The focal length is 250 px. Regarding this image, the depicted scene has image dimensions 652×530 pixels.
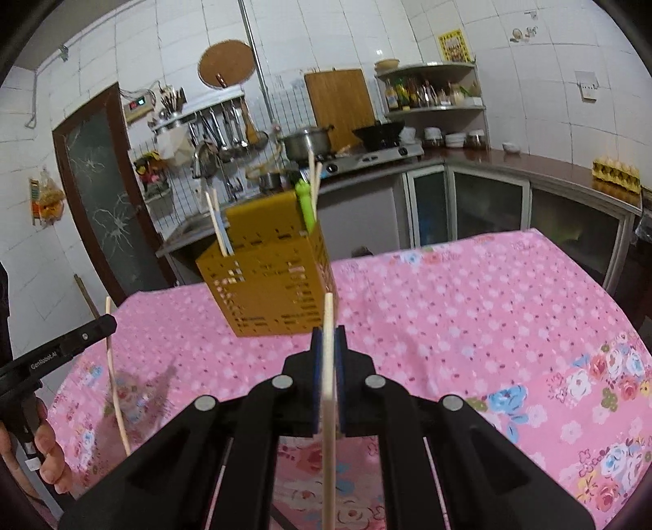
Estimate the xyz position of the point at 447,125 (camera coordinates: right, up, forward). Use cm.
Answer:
(94.8, 111.7, 157.4)

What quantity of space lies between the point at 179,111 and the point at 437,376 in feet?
5.452

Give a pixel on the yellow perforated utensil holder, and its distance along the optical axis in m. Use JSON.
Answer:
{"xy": [269, 281], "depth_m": 0.286}

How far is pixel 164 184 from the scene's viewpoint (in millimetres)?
1187

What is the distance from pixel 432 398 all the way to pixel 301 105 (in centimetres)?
166.8

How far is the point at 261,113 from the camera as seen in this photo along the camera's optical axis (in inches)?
51.07

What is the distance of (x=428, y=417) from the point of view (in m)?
0.064

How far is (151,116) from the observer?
1036 mm

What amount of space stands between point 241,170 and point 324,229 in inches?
26.66

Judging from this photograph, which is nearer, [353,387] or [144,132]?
[353,387]

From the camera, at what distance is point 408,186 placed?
3.936 feet

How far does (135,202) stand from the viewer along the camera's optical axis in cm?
123.7

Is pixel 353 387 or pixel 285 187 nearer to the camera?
pixel 353 387

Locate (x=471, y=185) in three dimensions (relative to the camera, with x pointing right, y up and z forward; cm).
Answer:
(76.4, 43.4, 112.0)

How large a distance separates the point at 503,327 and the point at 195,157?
4.353ft

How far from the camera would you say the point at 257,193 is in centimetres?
137.8

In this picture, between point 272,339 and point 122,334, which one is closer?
point 272,339

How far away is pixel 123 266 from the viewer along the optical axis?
1365 mm
